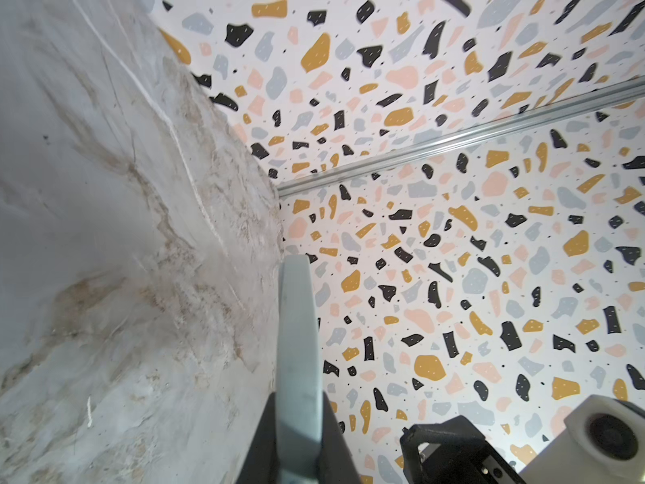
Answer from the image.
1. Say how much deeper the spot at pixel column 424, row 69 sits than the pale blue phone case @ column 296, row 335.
46.3 centimeters
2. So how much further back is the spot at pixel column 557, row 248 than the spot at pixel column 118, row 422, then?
49.2 centimeters
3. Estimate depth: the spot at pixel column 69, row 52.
20.9 centimeters
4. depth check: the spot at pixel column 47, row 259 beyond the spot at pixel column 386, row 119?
No
